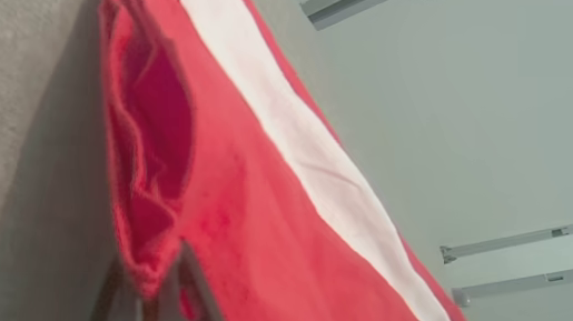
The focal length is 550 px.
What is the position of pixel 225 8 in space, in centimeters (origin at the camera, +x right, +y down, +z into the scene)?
(-2.1, -5.2, 18.9)

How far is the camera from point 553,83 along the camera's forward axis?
98.0 cm

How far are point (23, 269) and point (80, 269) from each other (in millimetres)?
17

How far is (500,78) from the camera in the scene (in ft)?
3.152

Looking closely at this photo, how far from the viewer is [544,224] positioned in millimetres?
1345

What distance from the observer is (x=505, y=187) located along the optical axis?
122.1cm

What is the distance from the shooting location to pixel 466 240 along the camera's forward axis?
1402 millimetres

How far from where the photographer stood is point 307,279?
0.198 meters

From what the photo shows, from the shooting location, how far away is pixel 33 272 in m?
0.107

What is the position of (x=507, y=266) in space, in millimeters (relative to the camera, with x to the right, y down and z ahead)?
(472, 234, 1334)

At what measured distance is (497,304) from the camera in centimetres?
131.8

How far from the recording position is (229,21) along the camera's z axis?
0.628ft

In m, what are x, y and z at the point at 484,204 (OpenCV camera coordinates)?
(0.401, 0.095, 1.268)

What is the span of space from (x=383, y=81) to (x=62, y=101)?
85.7cm
